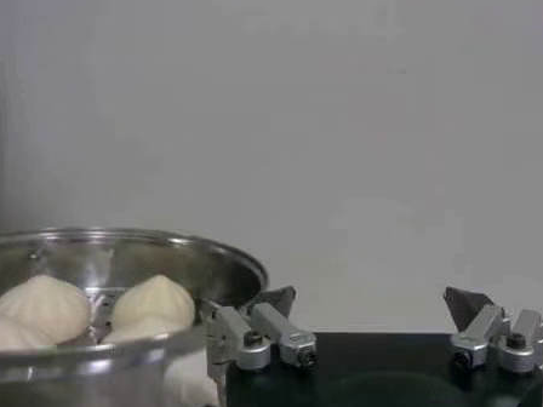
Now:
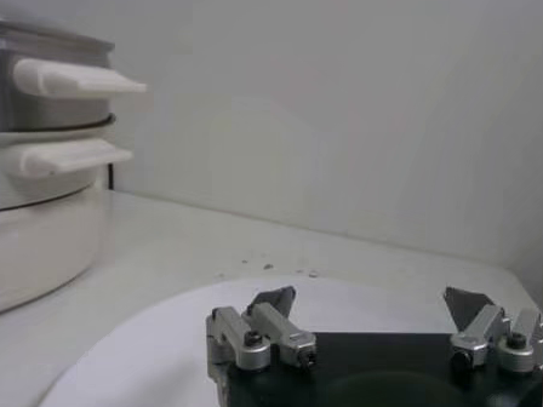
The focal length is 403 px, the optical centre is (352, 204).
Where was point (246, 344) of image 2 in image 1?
on the gripper
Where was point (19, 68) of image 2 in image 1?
[168, 374]
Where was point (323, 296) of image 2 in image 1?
out of view
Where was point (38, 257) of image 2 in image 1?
out of view
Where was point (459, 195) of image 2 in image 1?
out of view
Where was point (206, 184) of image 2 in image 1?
hidden
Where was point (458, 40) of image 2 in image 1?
out of view
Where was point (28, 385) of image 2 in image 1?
out of view
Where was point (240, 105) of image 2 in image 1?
[397, 297]
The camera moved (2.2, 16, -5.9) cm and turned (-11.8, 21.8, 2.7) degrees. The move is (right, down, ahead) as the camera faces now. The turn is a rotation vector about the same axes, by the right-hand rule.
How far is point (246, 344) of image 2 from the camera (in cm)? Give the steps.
Same point in image 1: it moves with the camera, so can't triangulate
Depth by eye ≈ 14.3 cm
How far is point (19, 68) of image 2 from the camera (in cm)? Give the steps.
Same point in image 1: (168, 374)
Lens distortion: small
Without the rotation = (168, 374) rotated by (11.8, -21.8, -2.7) degrees = (-34, 330)
Disparity in y = 330 - 68 = 262 px
Pixels from centre = 330 - 204 = 126 px
Depth = (focal length * move down - pixels from centre * move ahead) / disparity = (403 * 16 - 126 * (-5.9)) / 262 = (6448 - (-743.4)) / 262 = 7191.4 / 262 = 27.4 cm
